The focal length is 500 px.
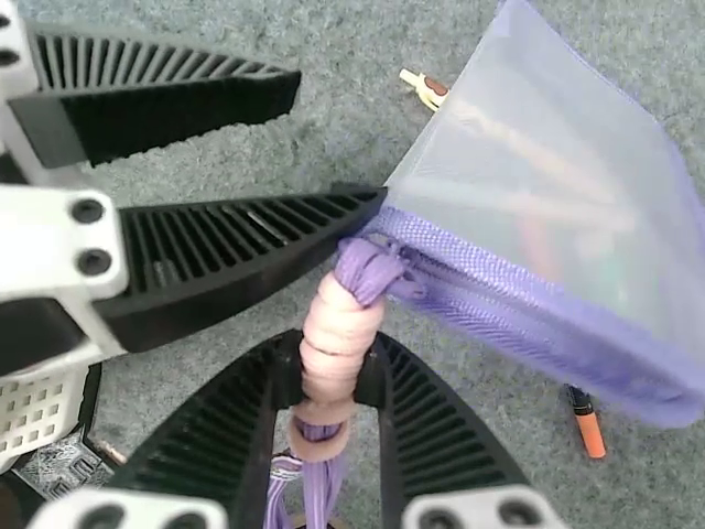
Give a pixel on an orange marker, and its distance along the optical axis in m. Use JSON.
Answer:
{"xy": [586, 421], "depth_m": 0.275}

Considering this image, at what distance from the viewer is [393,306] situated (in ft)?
0.93

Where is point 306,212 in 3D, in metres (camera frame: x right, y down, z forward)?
(-0.013, -0.013, 0.118)

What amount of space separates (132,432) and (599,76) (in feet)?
1.12

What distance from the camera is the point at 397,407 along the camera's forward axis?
0.10 m

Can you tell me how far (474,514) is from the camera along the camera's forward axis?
71 millimetres

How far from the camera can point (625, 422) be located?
0.28 m

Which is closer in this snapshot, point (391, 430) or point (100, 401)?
point (391, 430)

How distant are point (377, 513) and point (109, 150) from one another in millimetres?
240

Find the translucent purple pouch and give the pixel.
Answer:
(551, 211)

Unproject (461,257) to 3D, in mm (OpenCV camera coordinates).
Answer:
(26, -2, 134)

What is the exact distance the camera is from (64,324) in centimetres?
9.5

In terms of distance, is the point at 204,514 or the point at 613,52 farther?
the point at 613,52

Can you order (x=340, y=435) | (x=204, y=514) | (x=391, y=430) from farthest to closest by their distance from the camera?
(x=340, y=435), (x=391, y=430), (x=204, y=514)

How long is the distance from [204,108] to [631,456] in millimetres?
287

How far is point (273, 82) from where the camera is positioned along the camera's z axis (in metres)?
0.13

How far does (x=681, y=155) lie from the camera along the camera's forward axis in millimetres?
293

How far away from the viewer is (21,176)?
11.3 centimetres

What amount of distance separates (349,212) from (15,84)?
75 millimetres
